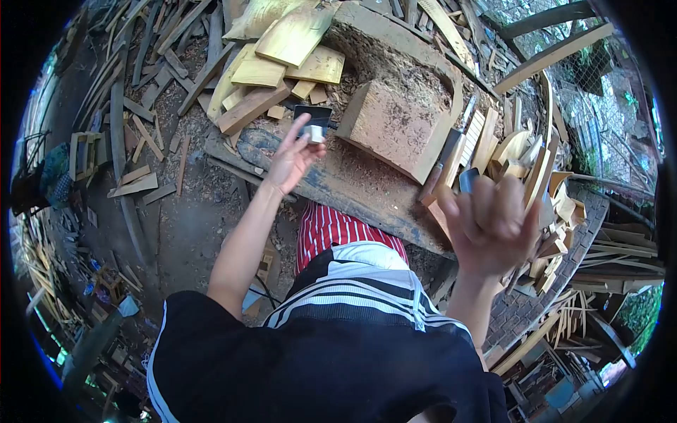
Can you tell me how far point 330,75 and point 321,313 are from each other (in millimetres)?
523

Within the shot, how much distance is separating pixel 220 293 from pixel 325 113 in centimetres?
49.4

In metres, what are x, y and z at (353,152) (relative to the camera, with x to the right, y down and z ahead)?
(0.038, -0.173, 0.607)

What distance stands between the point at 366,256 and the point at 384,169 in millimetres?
330

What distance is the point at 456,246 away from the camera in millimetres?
199

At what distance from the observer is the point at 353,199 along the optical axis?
65.5 cm

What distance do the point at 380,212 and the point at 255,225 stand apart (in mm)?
424

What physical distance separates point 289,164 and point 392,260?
0.264 meters

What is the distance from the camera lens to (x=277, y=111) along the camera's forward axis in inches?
20.21

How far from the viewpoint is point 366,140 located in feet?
1.457

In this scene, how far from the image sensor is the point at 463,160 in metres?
0.609

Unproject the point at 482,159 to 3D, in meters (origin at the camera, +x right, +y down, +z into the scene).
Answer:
(0.486, -0.182, 0.614)

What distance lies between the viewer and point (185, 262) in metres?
1.337

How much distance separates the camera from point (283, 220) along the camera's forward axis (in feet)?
4.244

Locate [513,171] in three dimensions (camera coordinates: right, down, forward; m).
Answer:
(0.541, -0.129, 0.512)

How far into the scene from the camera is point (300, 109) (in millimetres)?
511

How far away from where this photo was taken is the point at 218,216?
48.75 inches

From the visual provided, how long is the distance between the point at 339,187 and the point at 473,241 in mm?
497
